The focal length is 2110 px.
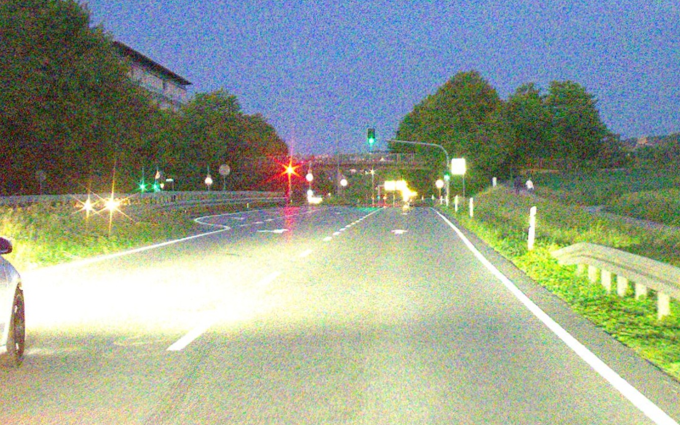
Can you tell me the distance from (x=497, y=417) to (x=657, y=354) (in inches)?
203

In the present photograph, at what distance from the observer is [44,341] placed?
1942 cm

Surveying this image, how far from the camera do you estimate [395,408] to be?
14.1 metres

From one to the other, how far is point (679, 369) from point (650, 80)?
3543mm

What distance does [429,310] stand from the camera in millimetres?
24915

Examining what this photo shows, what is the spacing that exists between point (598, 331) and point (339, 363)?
4.64m

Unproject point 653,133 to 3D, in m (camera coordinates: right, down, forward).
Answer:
(2.22, -0.56, 14.86)

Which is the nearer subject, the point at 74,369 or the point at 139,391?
the point at 139,391

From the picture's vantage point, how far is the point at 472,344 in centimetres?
1959

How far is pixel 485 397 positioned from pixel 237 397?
1.74 m

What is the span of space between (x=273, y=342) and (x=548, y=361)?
2958mm

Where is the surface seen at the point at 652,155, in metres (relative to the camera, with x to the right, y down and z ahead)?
(2.21, -0.40, 14.87)

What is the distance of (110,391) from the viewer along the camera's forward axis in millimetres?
14954

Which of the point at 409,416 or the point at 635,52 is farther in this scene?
the point at 635,52

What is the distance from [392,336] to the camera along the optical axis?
67.1ft

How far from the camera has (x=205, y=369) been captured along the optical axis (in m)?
16.7

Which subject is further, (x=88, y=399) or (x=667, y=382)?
(x=667, y=382)

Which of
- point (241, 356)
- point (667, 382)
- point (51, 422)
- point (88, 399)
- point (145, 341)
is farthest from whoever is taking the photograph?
point (145, 341)

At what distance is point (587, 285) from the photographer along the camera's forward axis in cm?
3028

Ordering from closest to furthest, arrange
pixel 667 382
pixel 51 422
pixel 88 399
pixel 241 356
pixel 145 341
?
1. pixel 51 422
2. pixel 88 399
3. pixel 667 382
4. pixel 241 356
5. pixel 145 341

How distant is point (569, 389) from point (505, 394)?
652 millimetres

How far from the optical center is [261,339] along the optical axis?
64.8 ft

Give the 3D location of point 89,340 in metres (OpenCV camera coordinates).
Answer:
(-2.29, 1.16, 19.36)
